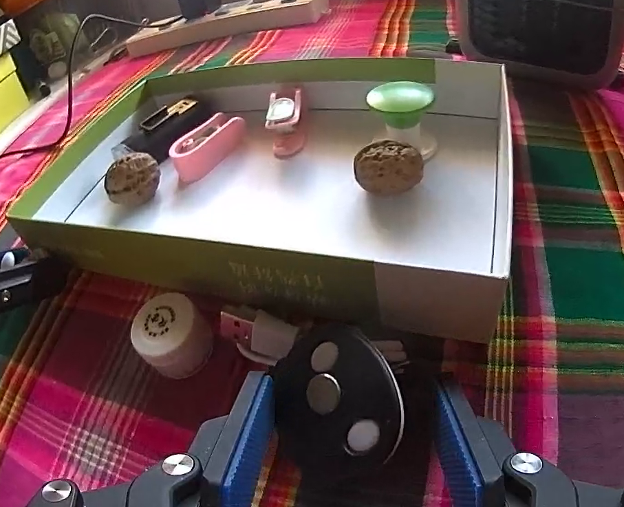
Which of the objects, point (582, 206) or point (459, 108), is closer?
point (582, 206)

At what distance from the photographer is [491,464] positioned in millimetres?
72

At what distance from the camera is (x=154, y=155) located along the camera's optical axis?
241 millimetres

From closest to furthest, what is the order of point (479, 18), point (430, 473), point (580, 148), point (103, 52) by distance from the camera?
point (430, 473) < point (580, 148) < point (479, 18) < point (103, 52)

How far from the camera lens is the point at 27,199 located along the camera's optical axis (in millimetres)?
199

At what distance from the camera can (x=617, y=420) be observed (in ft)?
0.328

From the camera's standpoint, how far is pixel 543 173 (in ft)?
0.598

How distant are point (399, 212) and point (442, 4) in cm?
36.9

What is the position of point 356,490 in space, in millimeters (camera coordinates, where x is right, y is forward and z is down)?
(12, 108, 68)

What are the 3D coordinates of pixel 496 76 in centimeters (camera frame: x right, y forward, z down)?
(9.5, 19.4, -9.5)

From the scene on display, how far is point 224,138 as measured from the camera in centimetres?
22.8

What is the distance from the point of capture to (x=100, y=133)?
0.245 m

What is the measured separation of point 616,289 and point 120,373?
0.643 feet

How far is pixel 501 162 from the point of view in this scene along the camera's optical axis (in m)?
0.167

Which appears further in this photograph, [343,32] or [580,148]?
[343,32]

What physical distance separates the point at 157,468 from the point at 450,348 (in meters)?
0.097

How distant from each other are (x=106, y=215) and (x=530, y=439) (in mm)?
231
